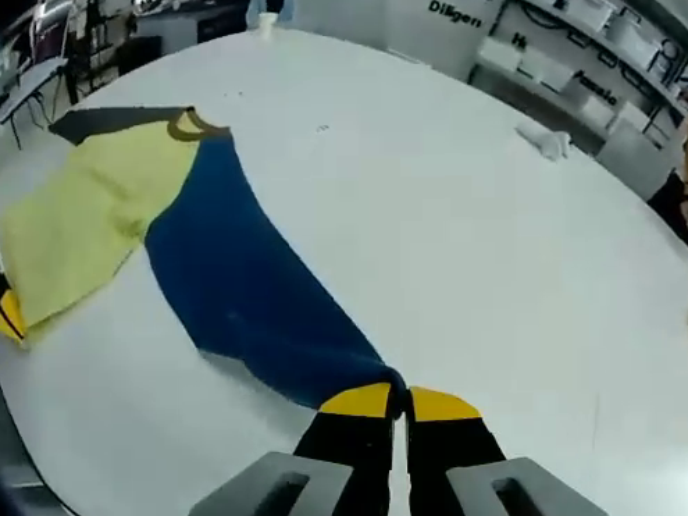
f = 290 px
1. How far is point x=296, y=170 from where the picture was taken (centimetres)? No need to be exact.
36
2. Need depth of point x=521, y=412 from the camera. Answer in centimetres. No need to be exact.
21
3. how far away is point x=598, y=283 from the camera in this shot
Answer in centimetres. No need to be exact.
32
4. Is point x=253, y=384 more in the foreground than point x=303, y=458?
No
5. How much extra depth does point x=556, y=123 have over point x=562, y=242 (centimetres)? No need to be exact.
133
